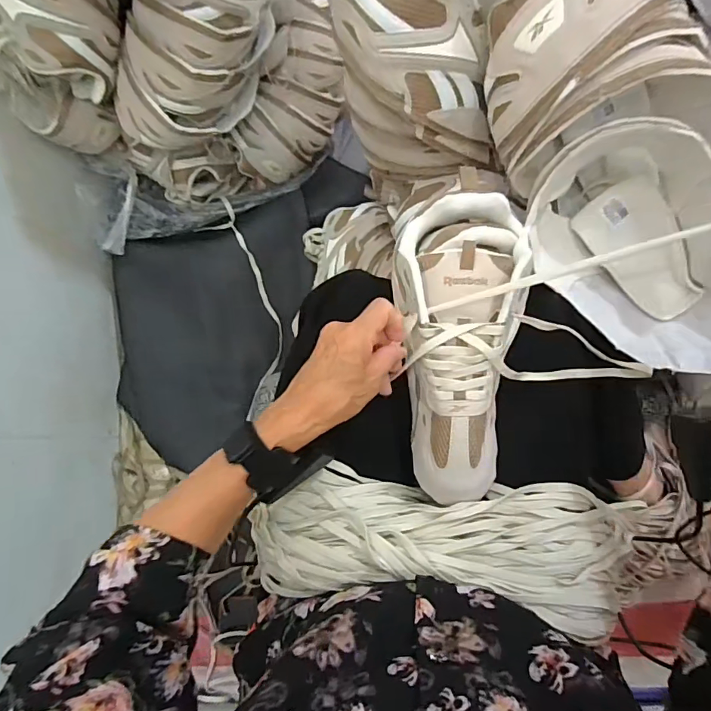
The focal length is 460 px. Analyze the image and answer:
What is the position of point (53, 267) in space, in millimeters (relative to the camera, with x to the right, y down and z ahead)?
(-434, -122, 746)

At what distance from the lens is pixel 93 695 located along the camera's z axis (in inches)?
9.37

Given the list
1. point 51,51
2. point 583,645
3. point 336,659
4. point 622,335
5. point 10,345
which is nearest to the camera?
point 336,659

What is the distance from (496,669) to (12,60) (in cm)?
83.3

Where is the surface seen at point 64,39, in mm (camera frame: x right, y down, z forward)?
(-322, -352, 603)

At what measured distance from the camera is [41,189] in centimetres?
72.6

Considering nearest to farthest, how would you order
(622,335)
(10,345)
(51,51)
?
1. (622,335)
2. (51,51)
3. (10,345)

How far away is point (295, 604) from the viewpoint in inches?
15.89

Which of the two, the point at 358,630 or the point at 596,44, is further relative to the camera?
the point at 596,44

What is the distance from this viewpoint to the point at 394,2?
1.341 feet

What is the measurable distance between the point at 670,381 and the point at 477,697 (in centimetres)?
59.8

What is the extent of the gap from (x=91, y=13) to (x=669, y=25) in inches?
23.63

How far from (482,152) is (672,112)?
7.25 inches

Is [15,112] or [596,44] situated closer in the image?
[596,44]

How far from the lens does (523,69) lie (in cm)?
40.8

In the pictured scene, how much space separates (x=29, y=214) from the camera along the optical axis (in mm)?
715

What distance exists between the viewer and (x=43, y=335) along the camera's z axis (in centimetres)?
72.4

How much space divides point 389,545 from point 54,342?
614mm

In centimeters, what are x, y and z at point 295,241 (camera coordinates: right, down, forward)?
(-9.0, -17.9, 78.4)

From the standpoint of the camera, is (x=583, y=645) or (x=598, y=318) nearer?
(x=583, y=645)

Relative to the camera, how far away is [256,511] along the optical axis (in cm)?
44.8

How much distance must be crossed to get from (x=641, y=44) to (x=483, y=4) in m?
0.144

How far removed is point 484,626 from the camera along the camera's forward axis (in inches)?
11.75
